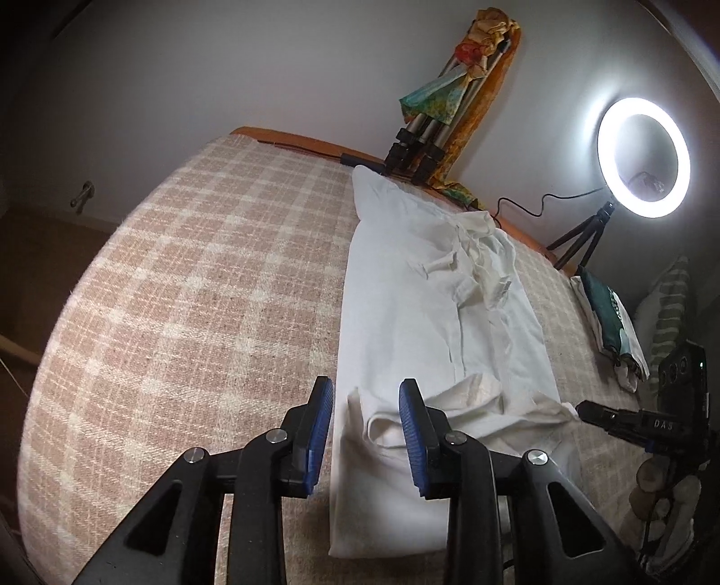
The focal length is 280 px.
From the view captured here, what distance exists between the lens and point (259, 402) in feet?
0.46

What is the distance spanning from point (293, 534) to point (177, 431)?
81 mm

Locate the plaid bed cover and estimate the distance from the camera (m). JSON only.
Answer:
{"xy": [203, 292], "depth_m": 0.165}

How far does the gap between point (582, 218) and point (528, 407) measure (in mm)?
535

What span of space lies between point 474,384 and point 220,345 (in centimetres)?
16.9

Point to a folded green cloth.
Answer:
(607, 310)

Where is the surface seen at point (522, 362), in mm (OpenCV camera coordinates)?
(156, 50, 235)

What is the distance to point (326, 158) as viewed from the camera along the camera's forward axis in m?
0.35

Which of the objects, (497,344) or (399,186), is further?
(399,186)

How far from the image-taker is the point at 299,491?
6.2cm

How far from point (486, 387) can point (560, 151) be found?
0.48 meters

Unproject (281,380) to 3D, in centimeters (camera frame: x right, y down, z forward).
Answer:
(-4.7, 4.1, 15.3)

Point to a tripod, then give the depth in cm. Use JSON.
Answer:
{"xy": [422, 143], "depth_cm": 35.2}

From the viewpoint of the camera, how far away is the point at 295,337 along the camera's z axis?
0.570ft

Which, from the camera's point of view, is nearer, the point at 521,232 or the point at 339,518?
the point at 339,518

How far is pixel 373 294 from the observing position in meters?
0.21

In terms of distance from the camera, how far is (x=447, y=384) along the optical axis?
18.6 cm

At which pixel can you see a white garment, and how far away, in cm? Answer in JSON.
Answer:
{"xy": [418, 310], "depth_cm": 22.1}

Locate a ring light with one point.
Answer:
[643,157]

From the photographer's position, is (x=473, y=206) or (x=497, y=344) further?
(x=473, y=206)

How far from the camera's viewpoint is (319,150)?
0.35m

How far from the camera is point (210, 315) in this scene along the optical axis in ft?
0.52
